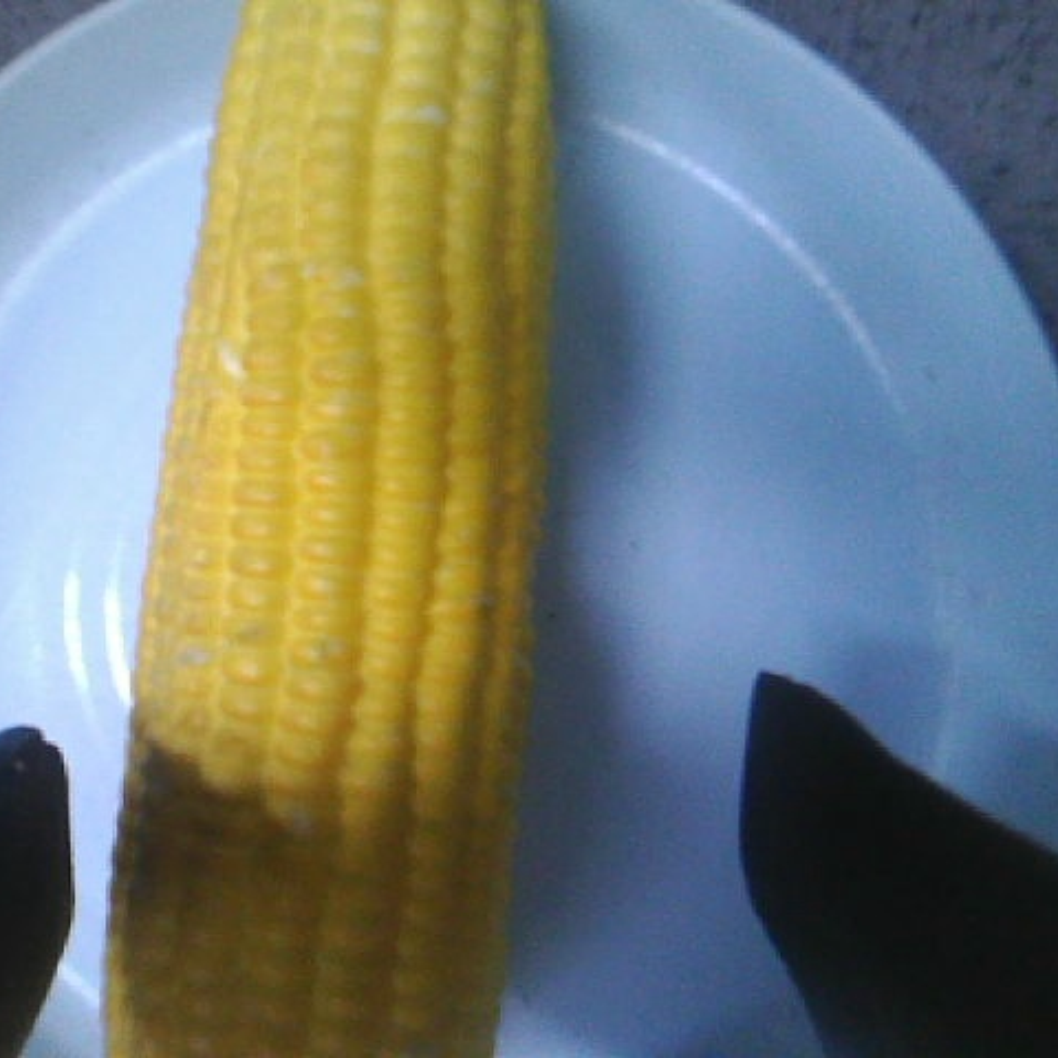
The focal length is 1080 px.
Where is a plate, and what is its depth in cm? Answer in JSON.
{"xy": [818, 463], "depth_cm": 15.1}
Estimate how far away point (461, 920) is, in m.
0.116
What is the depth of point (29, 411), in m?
0.173
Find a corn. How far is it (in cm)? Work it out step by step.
Position in the image: (307, 891)
Edge pixels: (156, 514), (534, 546)
Span in pixels = sqrt((534 - 156)**2 + (546 - 514)**2) = 379 px
Physical span ~ 4.3 cm
Depth = focal length * physical span / span in pixels = 1080 * 4.3 / 379 = 12.3 cm
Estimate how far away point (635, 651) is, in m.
0.158
